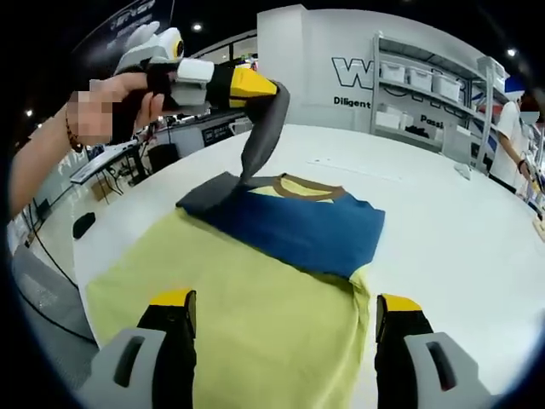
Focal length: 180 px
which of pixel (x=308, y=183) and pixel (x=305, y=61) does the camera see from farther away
pixel (x=305, y=61)
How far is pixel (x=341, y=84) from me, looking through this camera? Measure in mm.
1945mm
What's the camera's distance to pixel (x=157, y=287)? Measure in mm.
166mm
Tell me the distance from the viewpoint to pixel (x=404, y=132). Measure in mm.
1446mm
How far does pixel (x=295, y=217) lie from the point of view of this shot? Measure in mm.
262mm
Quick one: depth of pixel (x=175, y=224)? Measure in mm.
262mm
